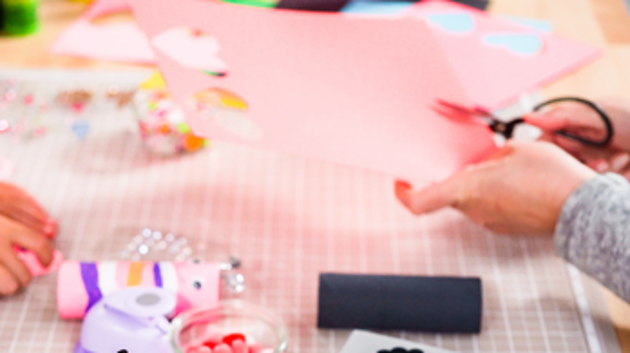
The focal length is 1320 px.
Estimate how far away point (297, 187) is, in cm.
106.7
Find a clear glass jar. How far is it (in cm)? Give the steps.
Position in the image: (232, 324)
Endpoints: (171, 330), (283, 352)
Span in pixels = sqrt((283 - 171)^2 + (352 - 330)^2) = 114 px
Actual span: about 7.8 cm
Depth = focal length * actual span / span in pixels = 1320 * 7.8 / 114 = 90.3 cm
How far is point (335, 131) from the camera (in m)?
0.976
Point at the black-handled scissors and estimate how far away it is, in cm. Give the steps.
Position in the image: (516, 122)
Endpoints: (439, 107), (612, 127)
Span in pixels = sqrt((612 - 439)^2 + (127 - 107)^2) = 174 px
Actual span: about 13.6 cm
Depth = focal length * actual span / span in pixels = 1320 * 13.6 / 174 = 103.2 cm
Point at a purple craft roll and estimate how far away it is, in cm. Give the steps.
Position in the image: (134, 274)
Endpoints: (58, 285), (219, 279)
Span in pixels = sqrt((219 - 58)^2 + (285 - 279)^2) = 161 px
Actual span: about 11.2 cm
Depth = focal length * actual span / span in pixels = 1320 * 11.2 / 161 = 91.8 cm
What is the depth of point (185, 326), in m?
0.887
